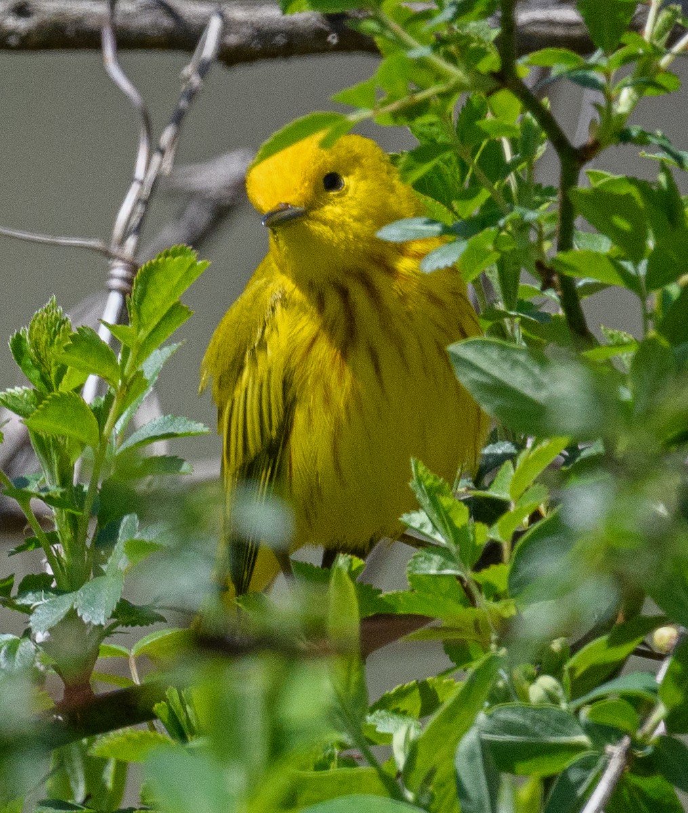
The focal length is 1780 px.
[request] If I'm looking through this camera, how far away is point (183, 544)?
[reply] 16.5 centimeters
[request] What depth does the camera see the yellow bird seen at (337, 358) at?
[reply] 30.0 centimeters
[request] Depth reading at point (305, 158)?
[reply] 30.2 centimeters
[request] Could you work out the distance between the yellow bird seen at (337, 358) and point (305, 158)?
[reply] 3.4 centimeters
[request] Tell me how far into the scene point (398, 275) sits, measured from the camera.
[reply] 30.6 centimeters
